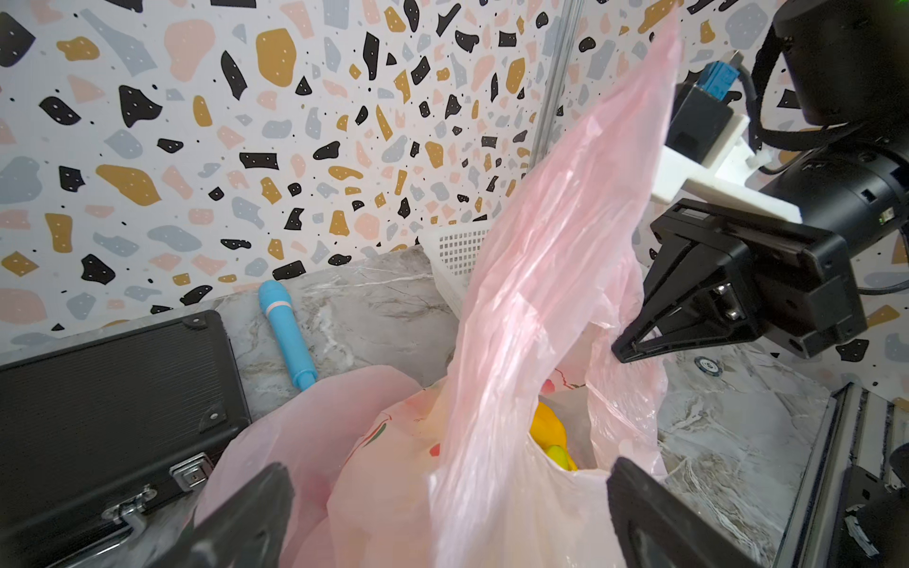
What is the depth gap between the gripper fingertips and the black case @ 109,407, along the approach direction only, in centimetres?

17.1

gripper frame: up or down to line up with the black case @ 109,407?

down

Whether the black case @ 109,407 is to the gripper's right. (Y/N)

N

